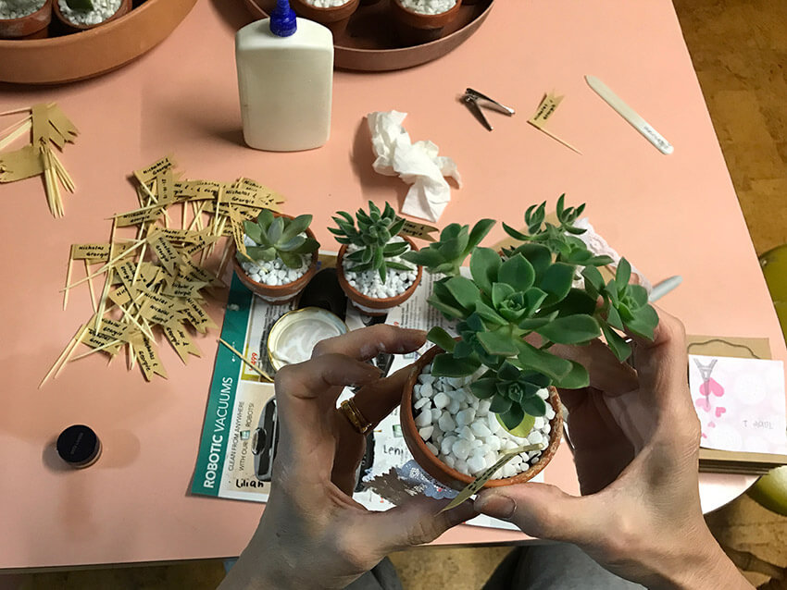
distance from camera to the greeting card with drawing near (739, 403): 0.590 meters
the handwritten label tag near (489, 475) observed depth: 0.422 meters
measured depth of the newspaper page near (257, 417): 0.577 meters
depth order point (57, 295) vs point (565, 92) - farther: point (565, 92)
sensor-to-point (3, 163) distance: 0.645 meters
